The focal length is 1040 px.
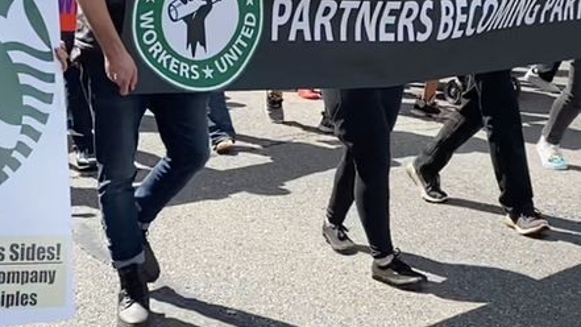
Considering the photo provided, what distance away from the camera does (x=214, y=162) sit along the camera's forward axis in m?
7.03

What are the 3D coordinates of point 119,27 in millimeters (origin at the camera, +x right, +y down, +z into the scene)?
(-661, -526, 3958)

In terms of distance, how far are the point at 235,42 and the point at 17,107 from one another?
4.09 feet

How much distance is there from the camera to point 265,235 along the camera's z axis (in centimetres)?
543

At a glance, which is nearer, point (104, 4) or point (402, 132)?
point (104, 4)

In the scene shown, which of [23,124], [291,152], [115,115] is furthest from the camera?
[291,152]

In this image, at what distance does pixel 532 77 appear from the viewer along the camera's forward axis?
35.0 feet

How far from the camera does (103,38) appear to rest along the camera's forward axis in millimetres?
3771

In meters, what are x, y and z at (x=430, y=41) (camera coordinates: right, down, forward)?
(0.66, -0.58, 4.93)

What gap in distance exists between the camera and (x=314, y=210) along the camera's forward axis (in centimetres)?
592

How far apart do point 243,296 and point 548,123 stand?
10.4 ft

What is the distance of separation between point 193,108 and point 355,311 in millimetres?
1090

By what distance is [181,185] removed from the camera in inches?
169

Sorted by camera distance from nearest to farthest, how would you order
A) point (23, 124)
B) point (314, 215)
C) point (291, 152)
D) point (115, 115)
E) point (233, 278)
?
point (23, 124) < point (115, 115) < point (233, 278) < point (314, 215) < point (291, 152)

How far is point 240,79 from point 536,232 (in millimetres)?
1991

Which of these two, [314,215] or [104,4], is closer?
[104,4]

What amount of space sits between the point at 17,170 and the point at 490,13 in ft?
9.20

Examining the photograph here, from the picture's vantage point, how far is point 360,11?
463 cm

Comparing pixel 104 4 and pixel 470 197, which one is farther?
pixel 470 197

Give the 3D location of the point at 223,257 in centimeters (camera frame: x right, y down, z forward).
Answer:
(-33, 46, 507)

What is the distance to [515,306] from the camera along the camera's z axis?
4.49 meters

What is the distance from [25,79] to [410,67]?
2.13m

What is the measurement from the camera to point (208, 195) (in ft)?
20.3
